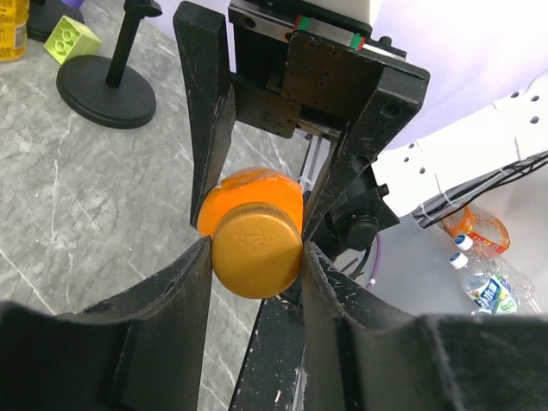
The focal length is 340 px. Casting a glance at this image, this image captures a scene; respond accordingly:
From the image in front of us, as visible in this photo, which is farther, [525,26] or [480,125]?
[525,26]

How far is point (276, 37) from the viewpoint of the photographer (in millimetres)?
150

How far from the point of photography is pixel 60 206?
0.319 metres

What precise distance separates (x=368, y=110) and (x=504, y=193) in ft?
2.614

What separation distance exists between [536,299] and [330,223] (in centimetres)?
60.5

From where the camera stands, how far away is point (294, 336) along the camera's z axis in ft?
1.259

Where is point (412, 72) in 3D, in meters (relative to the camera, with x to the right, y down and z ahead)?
(0.056, -0.054, 0.136)

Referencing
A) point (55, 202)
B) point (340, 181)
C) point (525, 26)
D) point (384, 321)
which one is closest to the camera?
point (384, 321)

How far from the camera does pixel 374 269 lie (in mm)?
526

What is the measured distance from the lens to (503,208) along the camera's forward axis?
0.792m

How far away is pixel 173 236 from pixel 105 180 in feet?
0.304

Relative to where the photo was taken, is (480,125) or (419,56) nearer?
(480,125)

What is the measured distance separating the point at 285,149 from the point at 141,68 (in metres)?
0.257

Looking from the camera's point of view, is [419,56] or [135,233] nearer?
[135,233]

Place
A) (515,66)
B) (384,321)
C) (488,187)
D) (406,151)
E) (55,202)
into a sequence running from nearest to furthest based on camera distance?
(384,321) < (55,202) < (406,151) < (515,66) < (488,187)

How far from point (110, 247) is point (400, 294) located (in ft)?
1.423

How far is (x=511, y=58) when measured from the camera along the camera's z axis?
535mm

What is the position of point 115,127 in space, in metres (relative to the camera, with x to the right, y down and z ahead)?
(-0.191, -0.094, 0.406)

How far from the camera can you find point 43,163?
1.094 ft

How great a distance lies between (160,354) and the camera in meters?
0.078

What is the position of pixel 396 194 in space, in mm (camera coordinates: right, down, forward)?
(130, -11, 359)

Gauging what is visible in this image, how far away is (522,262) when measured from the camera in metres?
0.853

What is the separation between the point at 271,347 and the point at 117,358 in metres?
0.329
